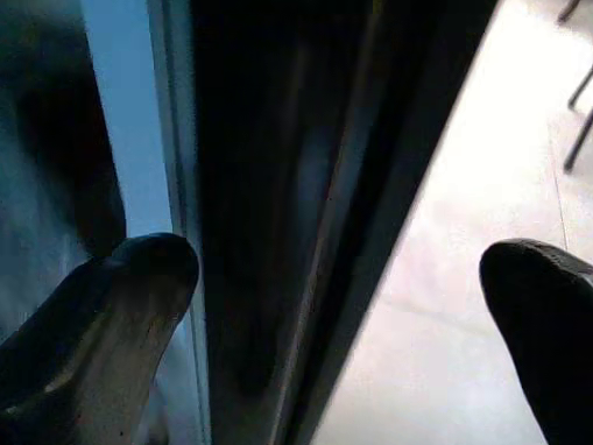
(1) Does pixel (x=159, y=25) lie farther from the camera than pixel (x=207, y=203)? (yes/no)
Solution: No.
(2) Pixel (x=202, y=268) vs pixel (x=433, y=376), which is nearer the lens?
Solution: pixel (x=202, y=268)
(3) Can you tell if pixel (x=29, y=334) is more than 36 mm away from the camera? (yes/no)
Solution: Yes.
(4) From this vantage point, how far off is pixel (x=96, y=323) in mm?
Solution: 64
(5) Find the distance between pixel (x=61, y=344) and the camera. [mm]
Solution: 61
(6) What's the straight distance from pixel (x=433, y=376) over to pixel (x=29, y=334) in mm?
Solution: 888
